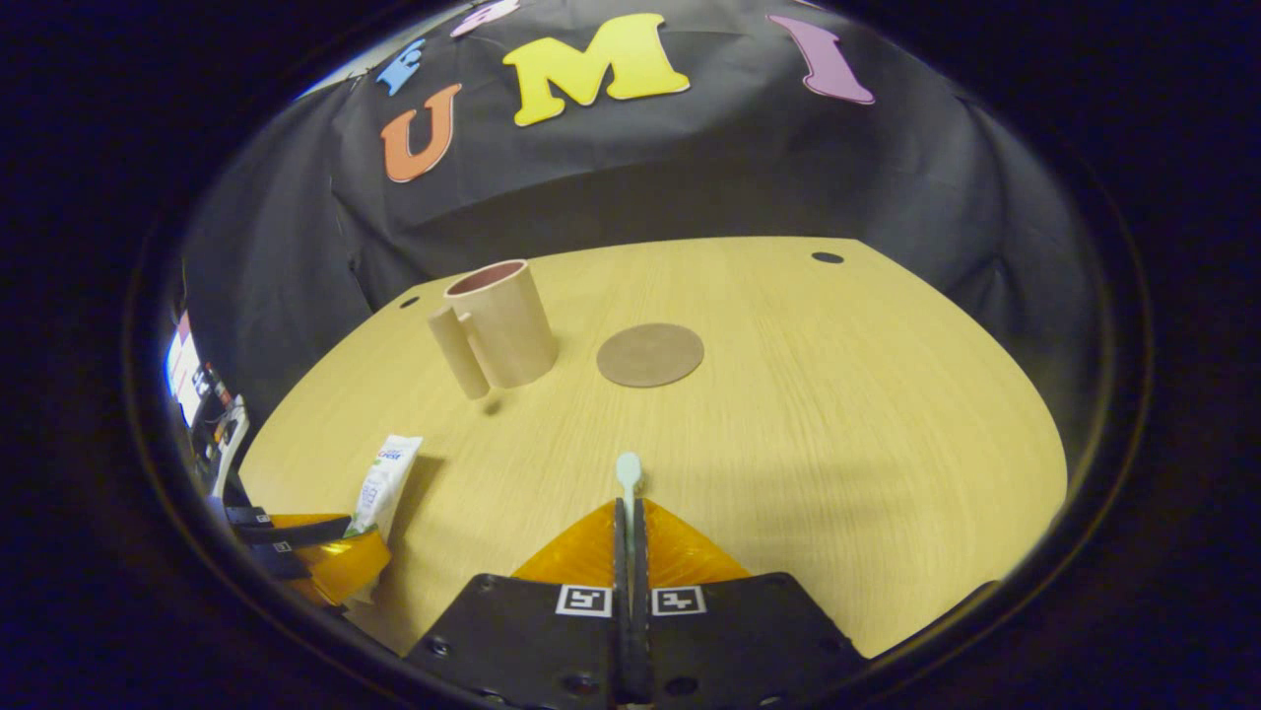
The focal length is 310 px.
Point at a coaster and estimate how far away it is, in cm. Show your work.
Location: (650, 354)
Endpoints: (597, 355), (703, 355)
Span in pixels = 703 - 597 = 106 px
Real span ≈ 9.0 cm
Depth = focal length · real span / span in pixels = 310 · 9.0 / 106 = 26.3 cm
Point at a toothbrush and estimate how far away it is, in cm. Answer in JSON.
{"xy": [628, 471], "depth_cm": 14.9}
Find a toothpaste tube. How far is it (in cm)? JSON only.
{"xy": [386, 478], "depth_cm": 14.0}
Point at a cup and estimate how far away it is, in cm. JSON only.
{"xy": [497, 323], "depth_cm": 20.7}
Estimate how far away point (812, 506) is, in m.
0.13
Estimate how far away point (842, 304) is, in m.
0.29
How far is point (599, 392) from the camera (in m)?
0.23
